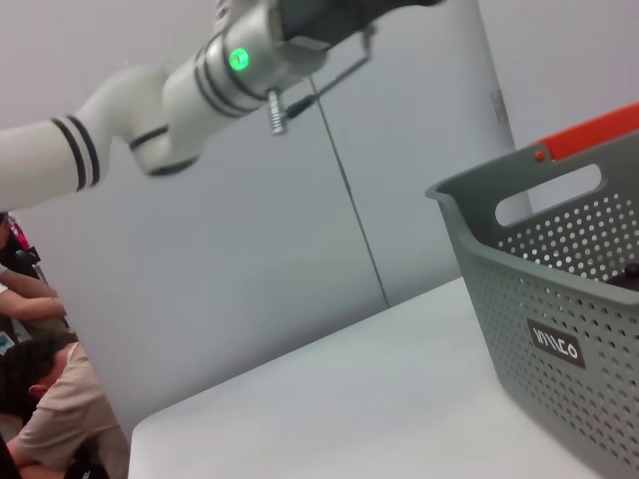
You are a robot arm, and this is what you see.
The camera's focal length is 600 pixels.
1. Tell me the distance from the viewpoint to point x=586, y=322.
approximately 345 mm
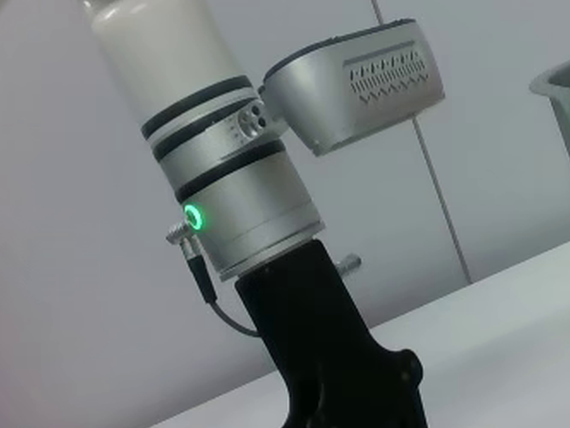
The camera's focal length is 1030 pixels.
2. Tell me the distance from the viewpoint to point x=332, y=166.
approximately 854 mm
